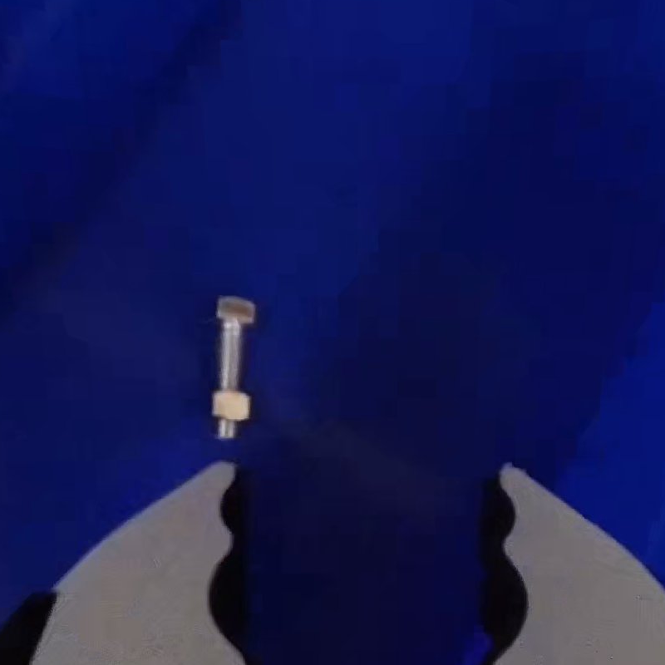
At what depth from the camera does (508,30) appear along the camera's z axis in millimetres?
246

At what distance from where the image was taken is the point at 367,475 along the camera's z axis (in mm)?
214

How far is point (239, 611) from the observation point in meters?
0.102

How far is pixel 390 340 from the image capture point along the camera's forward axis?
228 millimetres

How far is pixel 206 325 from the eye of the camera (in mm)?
208

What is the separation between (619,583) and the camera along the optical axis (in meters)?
0.084

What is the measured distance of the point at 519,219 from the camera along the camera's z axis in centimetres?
25.6
